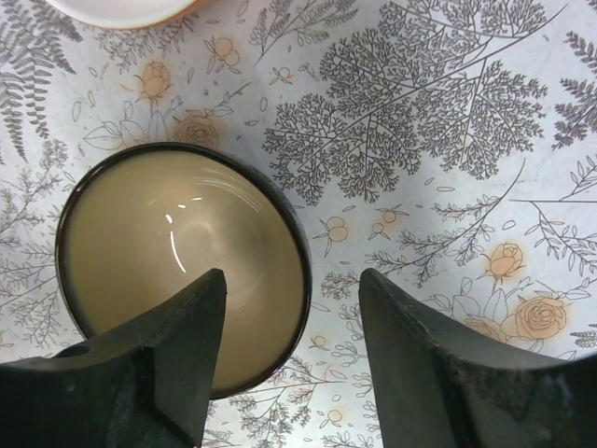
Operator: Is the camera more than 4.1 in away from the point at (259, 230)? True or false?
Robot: True
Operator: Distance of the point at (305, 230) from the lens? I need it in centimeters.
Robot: 23.6 cm
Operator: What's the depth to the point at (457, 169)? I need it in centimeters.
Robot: 21.5 cm
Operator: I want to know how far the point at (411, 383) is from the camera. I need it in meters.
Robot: 0.084 m
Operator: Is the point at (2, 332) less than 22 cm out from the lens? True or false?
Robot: False
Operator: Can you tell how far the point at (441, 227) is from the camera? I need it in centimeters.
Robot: 22.4 cm
